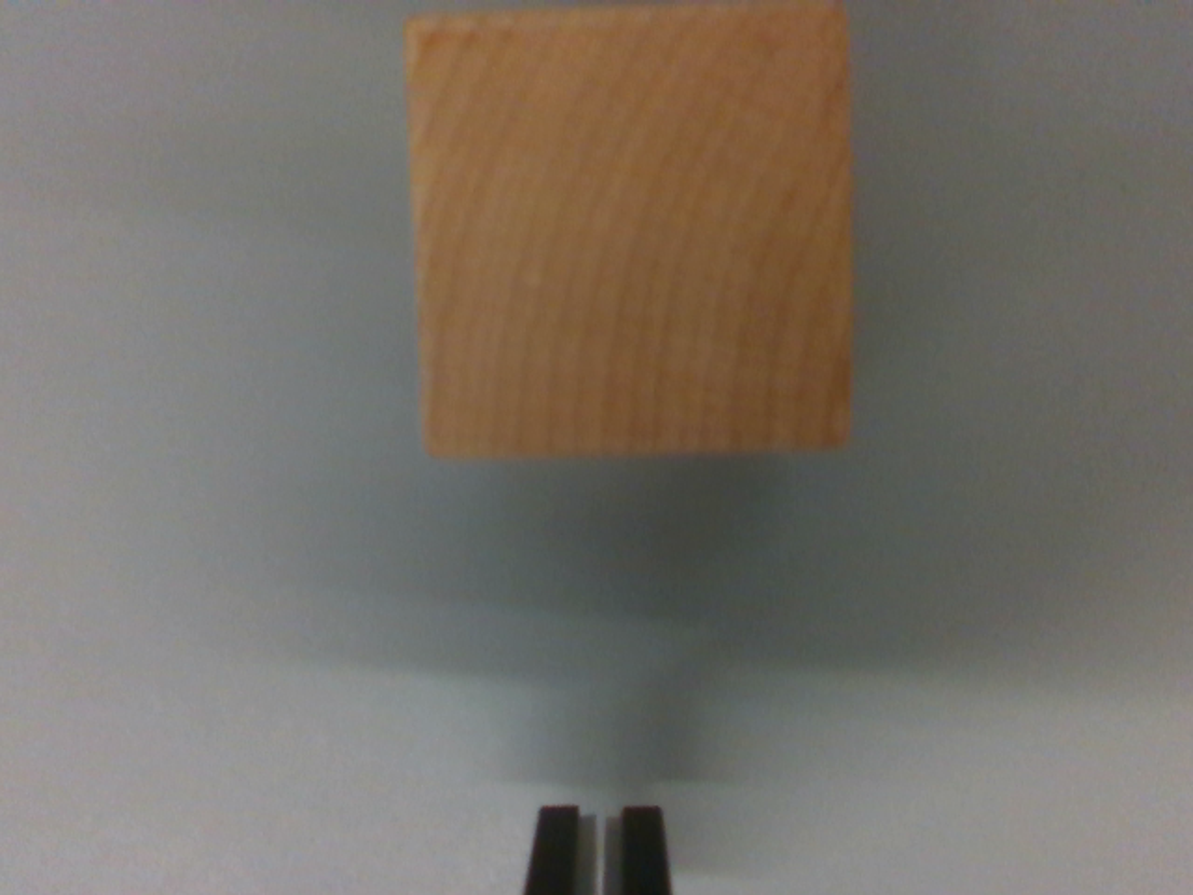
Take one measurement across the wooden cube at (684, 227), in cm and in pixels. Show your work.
True size ≈ 4.3 cm
Edges: (415, 236), (851, 222)
Size in pixels = √((851 - 415)² + (236 - 222)²) = 436 px
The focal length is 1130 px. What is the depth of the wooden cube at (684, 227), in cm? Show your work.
Depth = focal length × true size / size in pixels = 1130 × 4.3 / 436 = 11.1 cm
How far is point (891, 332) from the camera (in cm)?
15.5
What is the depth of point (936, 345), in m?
0.155
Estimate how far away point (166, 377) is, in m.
0.157
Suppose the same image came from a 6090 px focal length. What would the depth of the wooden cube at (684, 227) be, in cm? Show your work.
Depth = focal length × true size / size in pixels = 6090 × 4.3 / 436 = 60.1 cm
